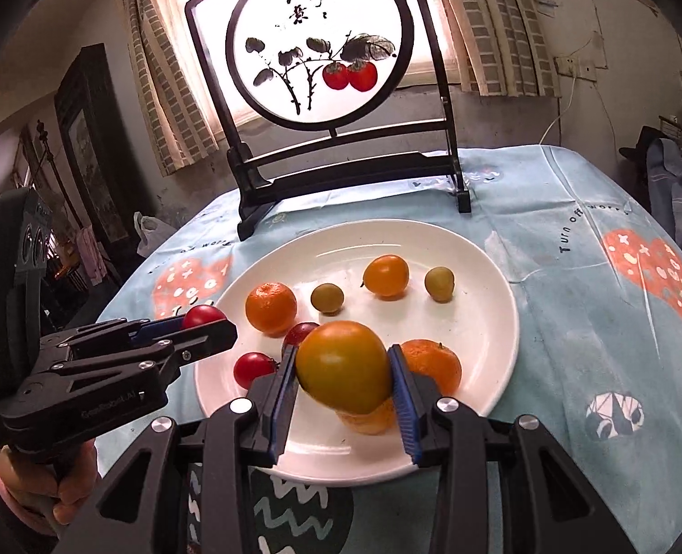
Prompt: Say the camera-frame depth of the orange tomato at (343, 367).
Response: It's roughly 9.9 cm from the lens.

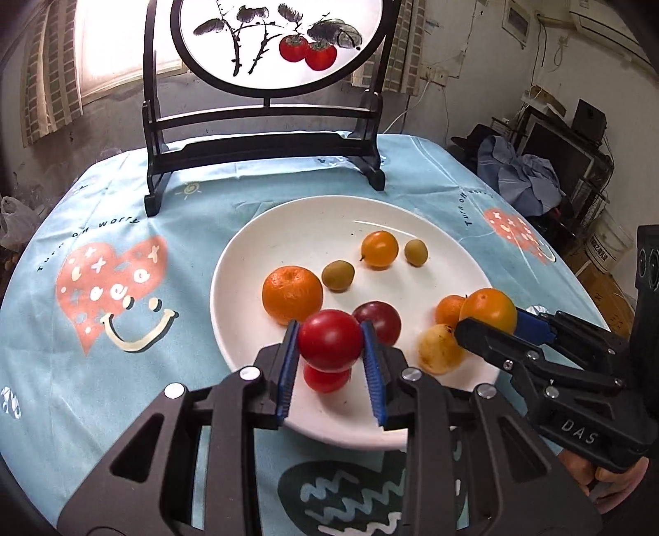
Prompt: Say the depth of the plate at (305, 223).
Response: It's roughly 26.8 cm from the lens.

